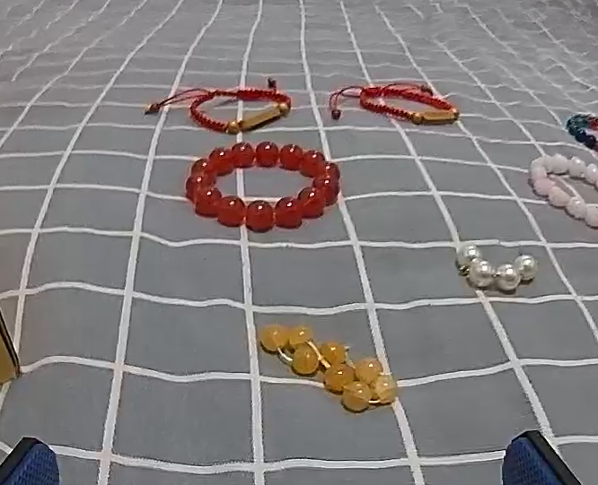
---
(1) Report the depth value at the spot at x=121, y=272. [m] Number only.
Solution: 0.225
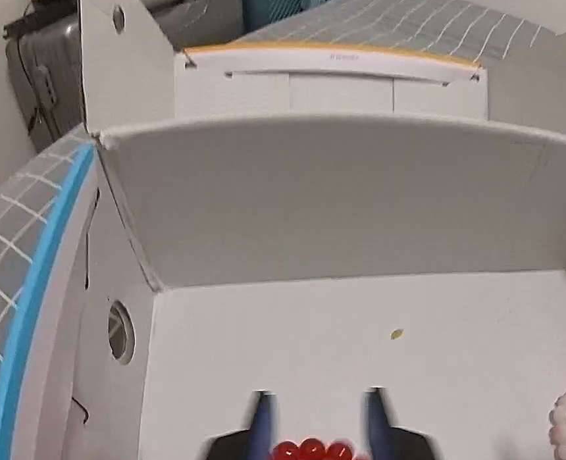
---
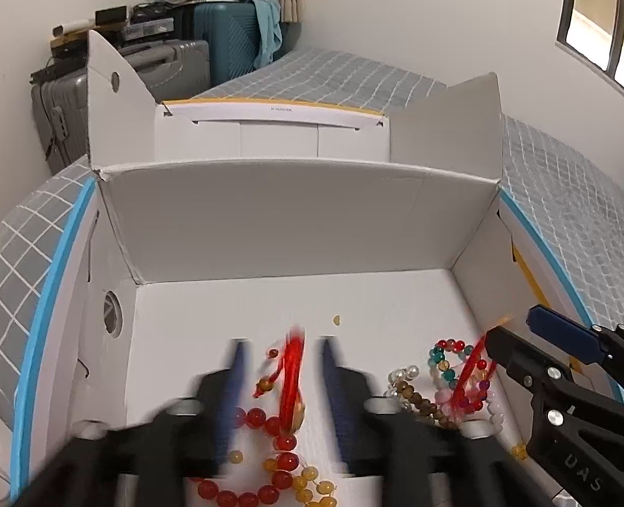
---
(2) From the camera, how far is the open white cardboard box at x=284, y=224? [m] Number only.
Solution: 0.241
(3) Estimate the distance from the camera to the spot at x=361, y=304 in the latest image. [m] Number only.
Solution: 0.281
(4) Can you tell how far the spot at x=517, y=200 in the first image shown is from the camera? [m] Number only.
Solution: 0.291
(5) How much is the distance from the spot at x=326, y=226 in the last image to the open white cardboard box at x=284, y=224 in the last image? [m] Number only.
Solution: 0.035
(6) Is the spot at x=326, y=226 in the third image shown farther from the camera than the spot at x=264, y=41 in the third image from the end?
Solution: no
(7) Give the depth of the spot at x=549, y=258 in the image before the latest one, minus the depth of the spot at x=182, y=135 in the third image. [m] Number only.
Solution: -0.116
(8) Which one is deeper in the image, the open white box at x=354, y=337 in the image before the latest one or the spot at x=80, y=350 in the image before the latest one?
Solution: open white box at x=354, y=337 in the image before the latest one
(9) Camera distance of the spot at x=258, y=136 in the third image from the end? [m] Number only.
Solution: 0.329
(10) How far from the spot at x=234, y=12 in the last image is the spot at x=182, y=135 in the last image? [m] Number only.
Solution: 0.650
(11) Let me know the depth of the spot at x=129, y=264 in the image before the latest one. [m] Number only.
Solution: 0.222
